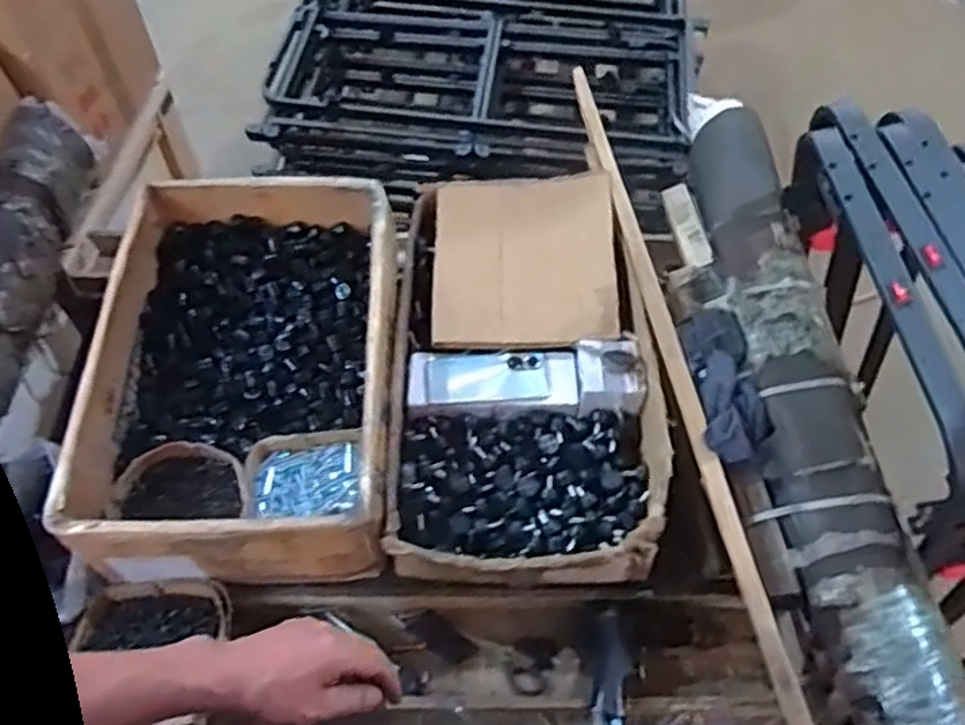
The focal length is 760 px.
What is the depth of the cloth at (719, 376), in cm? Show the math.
Edge pixels: (706, 308), (746, 465)
Physical span ≈ 19.5 cm
Span in the image = sqrt((746 - 706)^2 + (465 - 308)^2) = 162 px
Depth = focal length * physical span / span in the image = 760 * 19.5 / 162 = 91.5 cm
